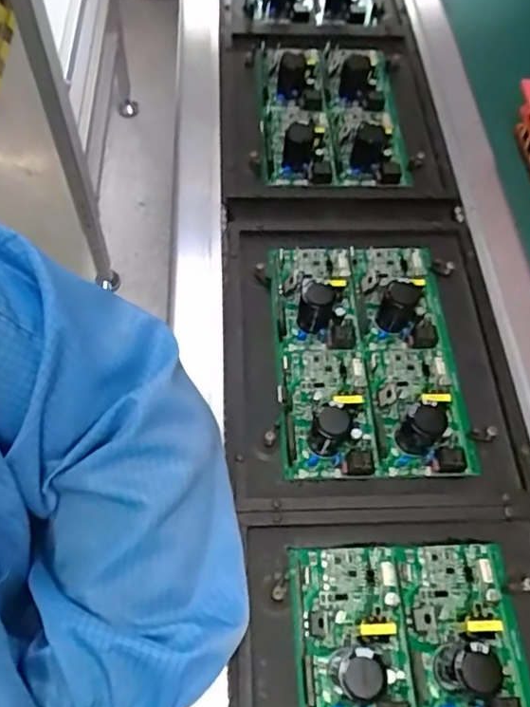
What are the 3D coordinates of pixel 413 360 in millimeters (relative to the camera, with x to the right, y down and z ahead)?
(126, 6, 492)

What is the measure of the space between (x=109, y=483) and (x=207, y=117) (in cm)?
43.8

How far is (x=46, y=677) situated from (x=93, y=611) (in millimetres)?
51

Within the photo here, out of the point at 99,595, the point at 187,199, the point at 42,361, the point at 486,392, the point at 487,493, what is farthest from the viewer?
the point at 187,199

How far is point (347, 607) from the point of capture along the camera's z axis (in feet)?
1.30

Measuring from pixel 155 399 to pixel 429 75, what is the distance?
1.705 feet

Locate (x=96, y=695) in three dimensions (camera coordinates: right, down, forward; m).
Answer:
(-0.093, 0.187, 0.313)

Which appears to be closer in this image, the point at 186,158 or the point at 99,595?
the point at 99,595

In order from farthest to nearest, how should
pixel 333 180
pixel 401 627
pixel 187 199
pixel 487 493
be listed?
1. pixel 187 199
2. pixel 333 180
3. pixel 487 493
4. pixel 401 627

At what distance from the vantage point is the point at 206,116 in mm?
618

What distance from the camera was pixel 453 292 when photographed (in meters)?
0.54

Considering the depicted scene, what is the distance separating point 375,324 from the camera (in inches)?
19.88

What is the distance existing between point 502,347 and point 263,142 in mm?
309

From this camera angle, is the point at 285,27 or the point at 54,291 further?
the point at 285,27

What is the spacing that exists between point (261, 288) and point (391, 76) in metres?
0.31

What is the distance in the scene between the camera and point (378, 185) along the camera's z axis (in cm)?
58.7

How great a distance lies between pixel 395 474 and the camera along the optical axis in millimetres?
447

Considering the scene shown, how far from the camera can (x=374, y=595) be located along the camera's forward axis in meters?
0.40

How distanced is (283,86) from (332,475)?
0.44m

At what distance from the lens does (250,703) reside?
364 mm

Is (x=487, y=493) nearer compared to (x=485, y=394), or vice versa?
(x=487, y=493)

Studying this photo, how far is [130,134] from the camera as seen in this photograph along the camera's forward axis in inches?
65.15

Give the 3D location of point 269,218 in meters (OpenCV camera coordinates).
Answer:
(0.004, -0.130, 0.555)
